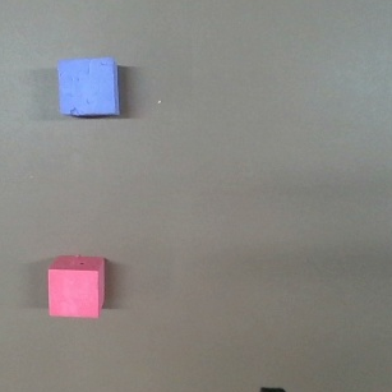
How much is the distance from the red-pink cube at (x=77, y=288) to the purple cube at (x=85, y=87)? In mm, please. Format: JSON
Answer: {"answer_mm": 230}
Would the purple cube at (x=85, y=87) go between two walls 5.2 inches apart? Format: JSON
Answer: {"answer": true}
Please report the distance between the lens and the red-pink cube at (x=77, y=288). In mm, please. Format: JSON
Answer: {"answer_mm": 586}
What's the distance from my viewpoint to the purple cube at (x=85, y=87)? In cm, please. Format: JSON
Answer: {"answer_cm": 54.3}
